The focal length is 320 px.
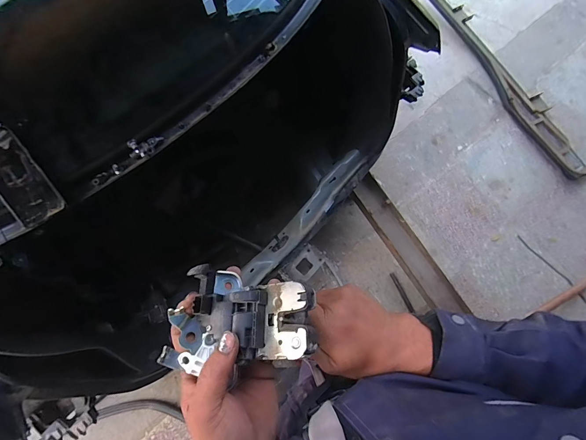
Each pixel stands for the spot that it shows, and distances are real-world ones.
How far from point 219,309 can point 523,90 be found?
7.170 feet

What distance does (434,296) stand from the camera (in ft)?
4.42

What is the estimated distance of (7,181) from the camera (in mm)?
535

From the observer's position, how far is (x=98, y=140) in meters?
0.57

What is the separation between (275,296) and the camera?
319mm

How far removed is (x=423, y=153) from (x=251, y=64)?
1.24 meters

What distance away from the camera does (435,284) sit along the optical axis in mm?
1341

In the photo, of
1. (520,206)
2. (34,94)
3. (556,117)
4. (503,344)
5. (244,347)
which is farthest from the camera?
(556,117)

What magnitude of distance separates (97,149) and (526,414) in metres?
0.68

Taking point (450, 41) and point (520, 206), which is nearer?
point (520, 206)

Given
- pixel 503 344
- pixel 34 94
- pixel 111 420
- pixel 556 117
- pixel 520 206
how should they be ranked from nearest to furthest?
pixel 503 344 < pixel 34 94 < pixel 111 420 < pixel 520 206 < pixel 556 117

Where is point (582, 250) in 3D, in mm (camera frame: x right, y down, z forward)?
(1400, 148, 1531)

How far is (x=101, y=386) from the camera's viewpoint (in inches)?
29.25

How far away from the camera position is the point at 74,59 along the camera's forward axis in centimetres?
56.1

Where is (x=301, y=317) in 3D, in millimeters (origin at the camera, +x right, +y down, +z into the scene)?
(8, 94, 305)

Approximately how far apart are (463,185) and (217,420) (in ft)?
5.55

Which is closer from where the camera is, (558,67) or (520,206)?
(520,206)

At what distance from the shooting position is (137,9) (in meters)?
0.60

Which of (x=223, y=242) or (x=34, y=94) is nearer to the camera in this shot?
(x=34, y=94)

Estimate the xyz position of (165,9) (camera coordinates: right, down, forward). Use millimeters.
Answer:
(-248, -408, 614)

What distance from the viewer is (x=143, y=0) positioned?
60.0 cm

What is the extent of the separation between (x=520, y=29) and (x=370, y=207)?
175.7 centimetres

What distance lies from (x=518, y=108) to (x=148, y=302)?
2.06 m
